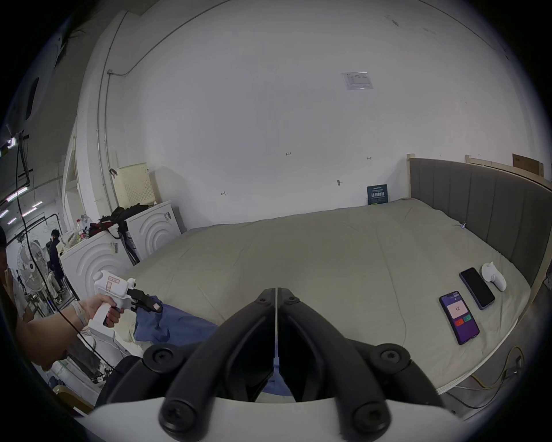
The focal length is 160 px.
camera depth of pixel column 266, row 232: 39.6 inches
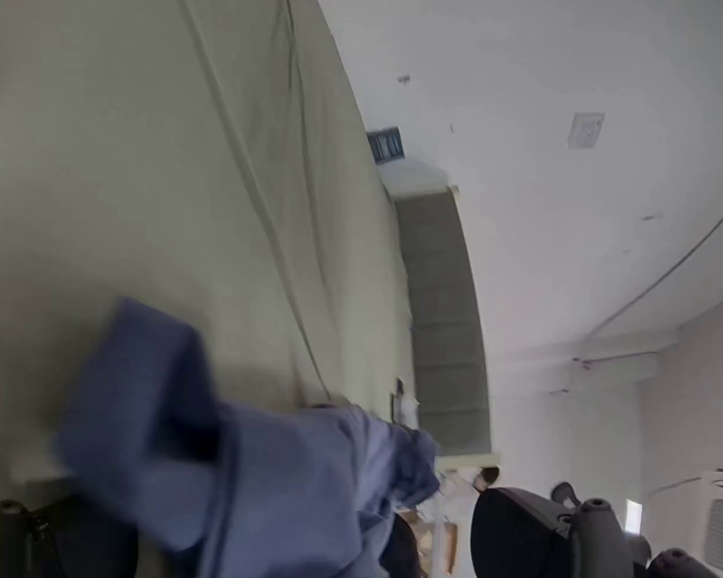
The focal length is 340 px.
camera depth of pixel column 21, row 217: 2.1 inches
